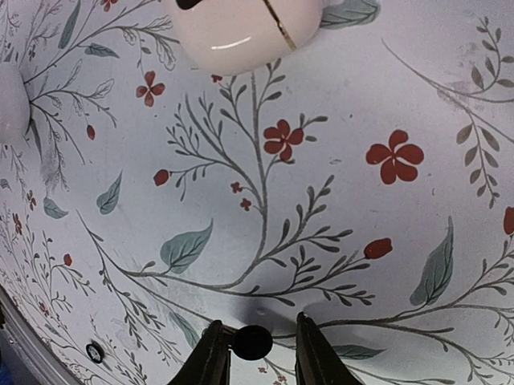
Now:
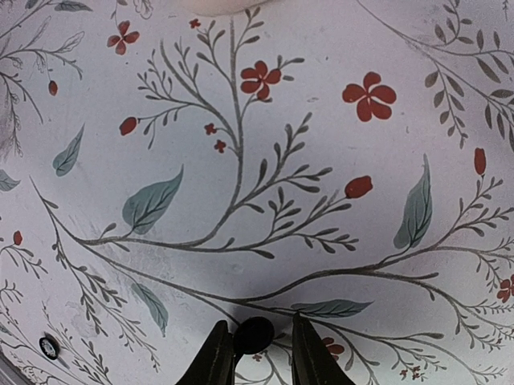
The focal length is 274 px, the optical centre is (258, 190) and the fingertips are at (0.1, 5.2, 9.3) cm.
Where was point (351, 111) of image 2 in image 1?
[374, 174]
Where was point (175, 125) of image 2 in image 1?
[204, 181]
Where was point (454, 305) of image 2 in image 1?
[468, 357]
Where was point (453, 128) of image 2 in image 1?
[484, 188]
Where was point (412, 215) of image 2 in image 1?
[431, 275]
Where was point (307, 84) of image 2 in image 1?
[330, 145]
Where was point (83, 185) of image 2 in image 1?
[125, 225]
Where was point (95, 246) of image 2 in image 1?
[137, 278]
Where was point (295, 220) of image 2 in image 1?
[315, 275]
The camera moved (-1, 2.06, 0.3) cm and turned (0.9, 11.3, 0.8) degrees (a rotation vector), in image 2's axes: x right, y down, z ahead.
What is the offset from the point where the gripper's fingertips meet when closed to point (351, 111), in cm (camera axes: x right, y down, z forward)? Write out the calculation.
In image 1: (374, 174)
Lens distortion: small
Without the rotation = (374, 174) rotated by (-0.9, -11.3, -0.8) degrees = (314, 178)
Shift in y = 178 - 111 = 67 px
Pixels from centre = 178 - 190 = -12 px
Depth = (focal length · move down - pixels from centre · move ahead) / shift = (274 · 2.06 - (-12) · 0.3) / 67 = (564.44 - (-3.6)) / 67 = 568.04 / 67 = 8.5 cm
Right of the camera ≈ 3.1 cm
Down from the camera ≈ -2.6 cm
From the fingertips = (right, down, depth) - fingertips = (3.1, -2.6, 8.5) - (0.1, 5.2, 9.3) = (3.0, -7.8, -0.8) cm
Is that point where the fingertips would close? no
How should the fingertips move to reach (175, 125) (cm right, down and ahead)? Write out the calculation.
In image 1: (204, 181)
Lens distortion: small
Without the rotation = (204, 181) rotated by (-0.9, -11.3, -0.8) degrees = (145, 186)
Shift in y = 186 - 125 = 61 px
Pixels from centre = 186 - 190 = -4 px
Depth = (focal length · move down - pixels from centre · move ahead) / shift = (274 · 2.06 - (-4) · 0.3) / 61 = (564.44 - (-1.2)) / 61 = 565.64 / 61 = 9.3 cm
Right of the camera = (x - centre x) · depth / focal length = (175 - 258) · 9.3 / 274 = -2.8 cm
Down from the camera = (y - centre y) · depth / focal length = (125 - 190) · 9.3 / 274 = -2.2 cm
From the fingertips = (right, down, depth) - fingertips = (-2.8, -2.2, 9.3) - (0.1, 5.2, 9.3) = (-2.9, -7.4, 0.0) cm
Is that point where the fingertips would close? no
